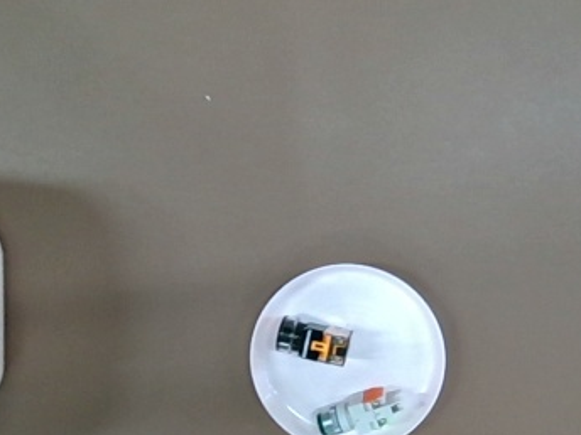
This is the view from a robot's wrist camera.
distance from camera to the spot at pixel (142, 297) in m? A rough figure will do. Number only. 0.66
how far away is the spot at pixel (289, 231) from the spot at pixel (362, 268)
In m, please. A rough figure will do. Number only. 0.08
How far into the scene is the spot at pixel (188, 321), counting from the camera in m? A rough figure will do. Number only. 0.65
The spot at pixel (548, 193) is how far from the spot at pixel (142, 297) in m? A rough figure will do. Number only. 0.40
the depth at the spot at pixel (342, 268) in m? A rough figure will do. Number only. 0.61
